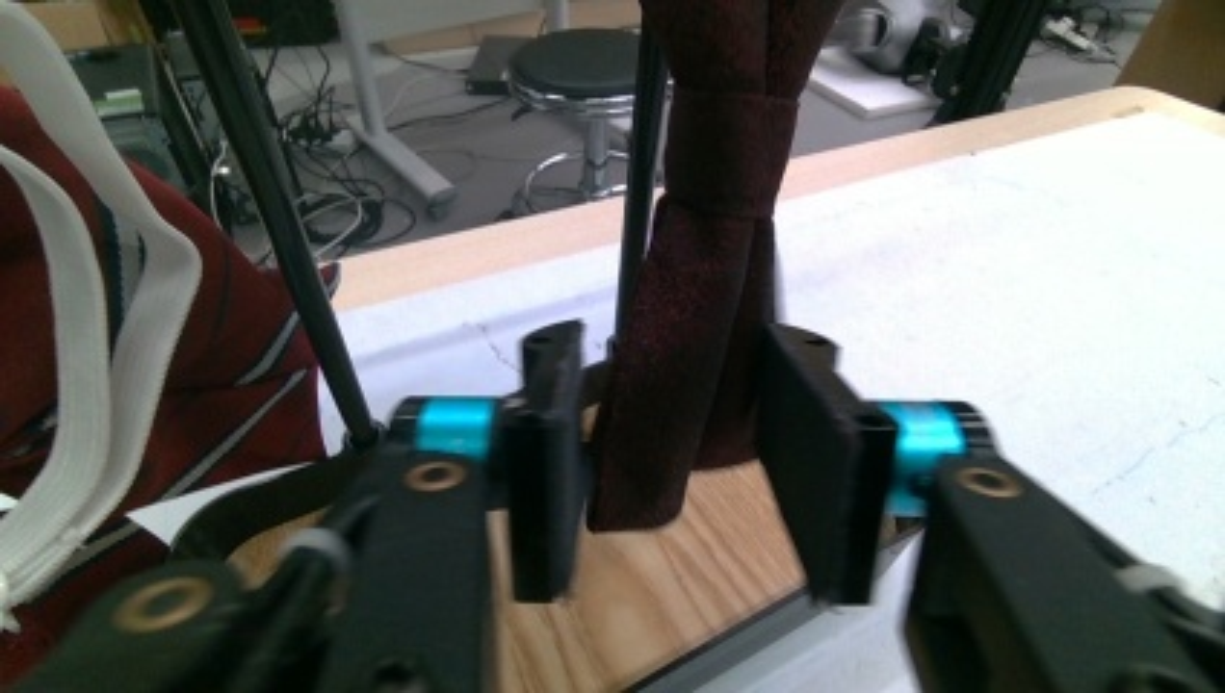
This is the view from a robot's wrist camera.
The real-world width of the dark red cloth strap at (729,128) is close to 0.017 m.
